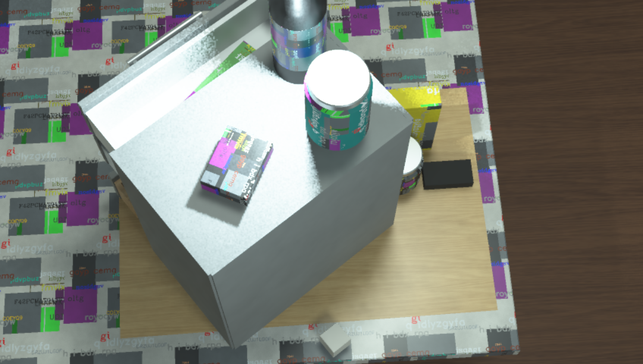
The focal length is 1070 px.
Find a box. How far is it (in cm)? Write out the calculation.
Pixel: (236, 165)
Endpoints: (222, 196), (251, 133)
Apparent size = sqrt((251 - 222)^2 + (196 - 133)^2) = 69 px
Actual size: about 9.5 cm
Depth = focal length * actual size / apparent size = 1070 * 9.5 / 69 = 147.3 cm
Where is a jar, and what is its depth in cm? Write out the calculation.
Pixel: (337, 100)
Endpoints: (305, 100), (371, 100)
Apparent size = 371 - 305 = 66 px
Actual size: about 8.5 cm
Depth = focal length * actual size / apparent size = 1070 * 8.5 / 66 = 137.8 cm
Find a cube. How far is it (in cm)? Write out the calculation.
Pixel: (334, 340)
Endpoints: (327, 330), (342, 349)
Apparent size = sqrt((342 - 327)^2 + (349 - 330)^2) = 24 px
Actual size: about 4.0 cm
Depth = focal length * actual size / apparent size = 1070 * 4.0 / 24 = 178.3 cm
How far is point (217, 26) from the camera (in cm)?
157.8
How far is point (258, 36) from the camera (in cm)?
165.8
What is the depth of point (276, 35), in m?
1.410
